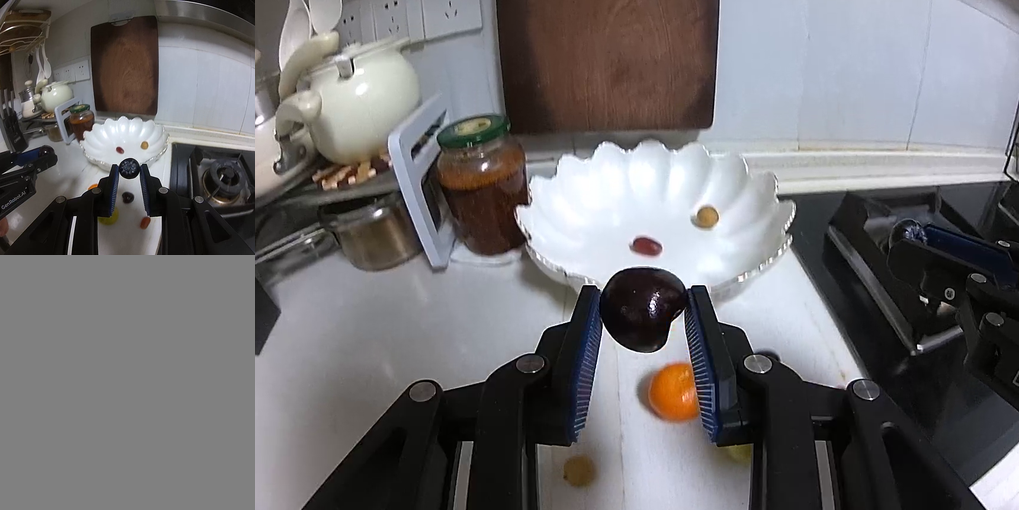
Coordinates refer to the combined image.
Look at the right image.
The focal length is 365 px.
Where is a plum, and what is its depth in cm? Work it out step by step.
Position in the image: (645, 316)
Edge pixels: (617, 342), (662, 269)
Apparent span = √((662 - 617)² + (342 - 269)²) = 86 px
True span ≈ 2.8 cm
Depth = focal length · true span / apparent span = 365 · 2.8 / 86 = 11.9 cm
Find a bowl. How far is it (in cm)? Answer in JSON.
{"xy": [760, 209], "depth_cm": 40.7}
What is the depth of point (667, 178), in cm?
49.2
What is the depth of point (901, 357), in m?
0.252
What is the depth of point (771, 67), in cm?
46.6
